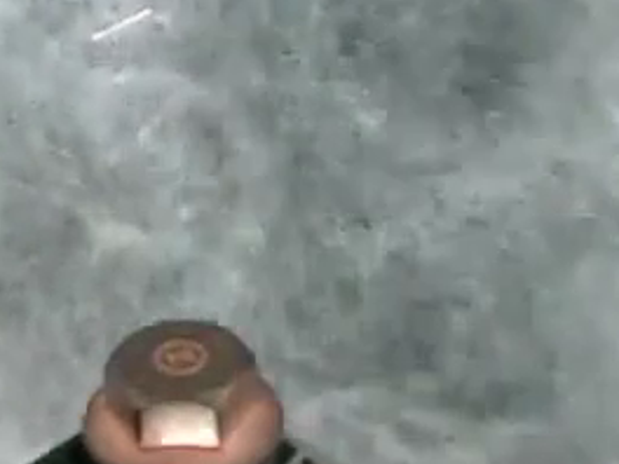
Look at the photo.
Distance to point (80,287) exceeds distance to the bolt at (181,432) by how much? Roughly is fine.
The extra depth of point (80,287) over the bolt at (181,432) is 5cm.
I'd like the distance from the camera to the grey counter at (575,78). Roughly is fine.
The camera depth at the grey counter at (575,78) is 14cm.
How far off is point (301,83) from whoever took this picture? Roughly is fine.
Relative to the camera, point (301,83) sits at a depth of 14cm.
Please report the distance between the lens and point (188,179). Roughly is fine.
In camera coordinates, point (188,179) has a depth of 15cm.
Find the depth of point (608,17). Roughly is fine.
The range from the camera to point (608,17) is 13cm.
Give an estimate of the distance between the bolt at (181,432) and the grey counter at (575,78). Roughly is fine.
The bolt at (181,432) and the grey counter at (575,78) sit about 7cm from each other.
